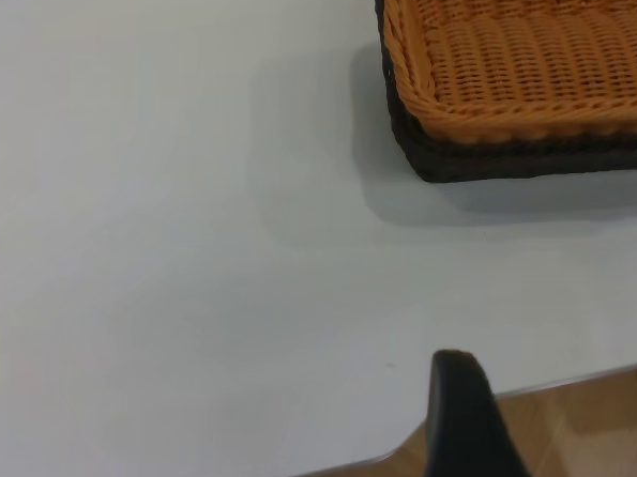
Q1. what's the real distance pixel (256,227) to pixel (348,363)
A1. 5.2 in

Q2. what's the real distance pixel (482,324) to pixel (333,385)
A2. 4.9 in

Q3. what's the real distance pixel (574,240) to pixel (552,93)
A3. 4.9 in

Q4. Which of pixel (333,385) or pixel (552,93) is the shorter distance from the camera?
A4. pixel (333,385)

